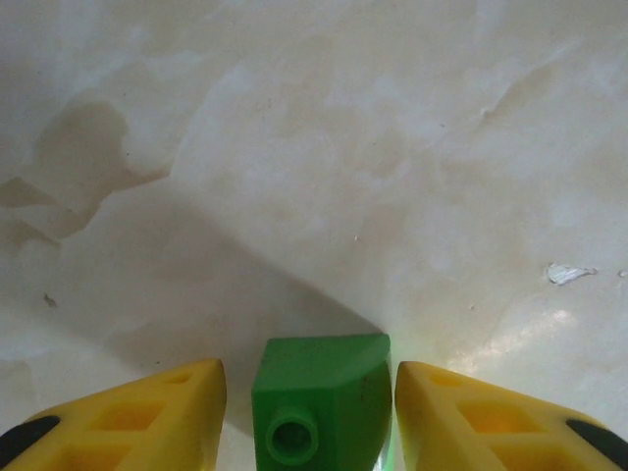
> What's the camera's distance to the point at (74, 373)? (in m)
0.102 m
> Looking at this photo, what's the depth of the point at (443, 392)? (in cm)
7.3 cm
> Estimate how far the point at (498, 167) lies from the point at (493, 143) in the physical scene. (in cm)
0.6 cm
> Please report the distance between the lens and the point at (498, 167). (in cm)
9.7 cm
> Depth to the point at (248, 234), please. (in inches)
3.9 in
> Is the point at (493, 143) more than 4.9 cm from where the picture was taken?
Yes
